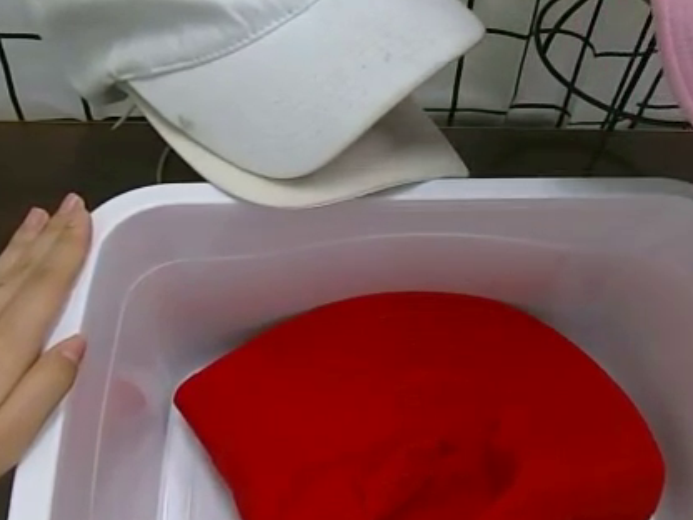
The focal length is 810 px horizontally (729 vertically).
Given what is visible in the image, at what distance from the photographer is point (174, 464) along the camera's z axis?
0.497 meters

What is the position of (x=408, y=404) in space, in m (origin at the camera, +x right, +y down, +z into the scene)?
(0.035, 0.088, 0.462)

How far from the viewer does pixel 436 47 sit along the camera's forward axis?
37.2cm

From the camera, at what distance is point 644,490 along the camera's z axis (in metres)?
0.431

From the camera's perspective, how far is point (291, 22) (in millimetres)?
377

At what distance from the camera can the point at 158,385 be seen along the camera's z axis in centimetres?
48.8

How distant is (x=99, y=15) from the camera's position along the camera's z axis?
40.0cm

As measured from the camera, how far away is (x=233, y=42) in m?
0.383

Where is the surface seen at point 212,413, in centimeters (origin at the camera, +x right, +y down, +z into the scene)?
(-7.5, 9.5, 47.8)

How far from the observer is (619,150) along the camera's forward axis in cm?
57.6

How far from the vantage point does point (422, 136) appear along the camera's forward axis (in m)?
0.455

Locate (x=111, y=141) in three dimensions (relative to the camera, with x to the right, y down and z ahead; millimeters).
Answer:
(-180, -102, 630)
